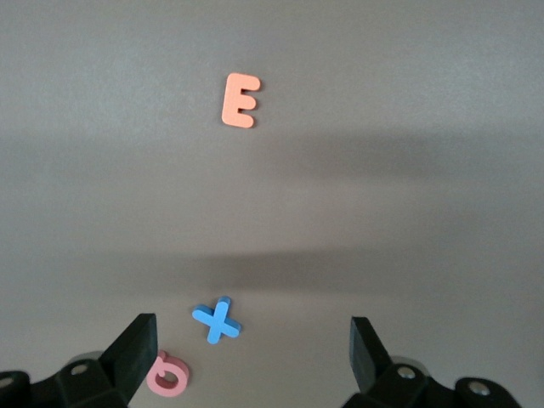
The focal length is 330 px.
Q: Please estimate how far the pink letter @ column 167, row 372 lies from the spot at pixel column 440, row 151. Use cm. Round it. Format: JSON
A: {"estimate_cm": 27}
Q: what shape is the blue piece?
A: It's a cross, like an X or a plus sign.
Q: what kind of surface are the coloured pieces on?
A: plain smooth grey surface
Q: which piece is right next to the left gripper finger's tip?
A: the pink rounded one
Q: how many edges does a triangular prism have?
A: A triangular prism has 9 edges.
